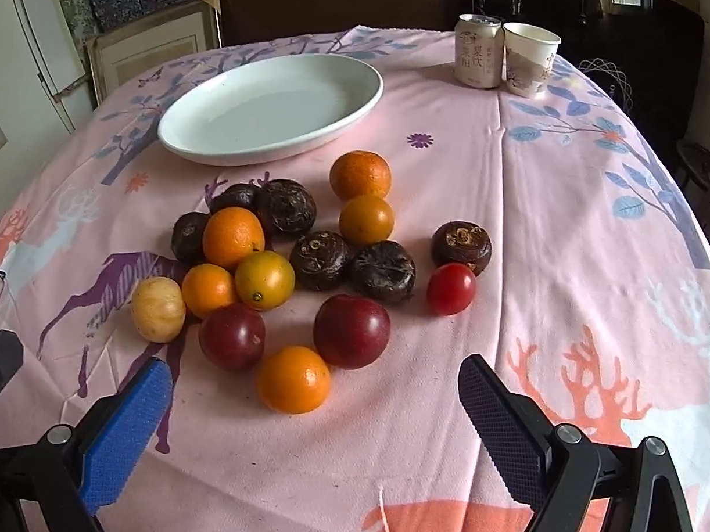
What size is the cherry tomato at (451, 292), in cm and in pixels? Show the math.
Real size ≈ 3.0 cm
Edges: (451, 262), (451, 314)
Apparent size = 314 - 262 = 52 px
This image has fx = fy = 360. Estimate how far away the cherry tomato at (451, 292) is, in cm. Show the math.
Distance from the camera = focal length * real size / apparent size = 360 * 3.0 / 52 = 20.8 cm
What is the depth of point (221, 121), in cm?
41.0
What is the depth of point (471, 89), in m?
0.38
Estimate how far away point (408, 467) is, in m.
0.15
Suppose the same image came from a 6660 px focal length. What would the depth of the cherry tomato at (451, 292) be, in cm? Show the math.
Distance from the camera = focal length * real size / apparent size = 6660 * 3.0 / 52 = 384.2 cm
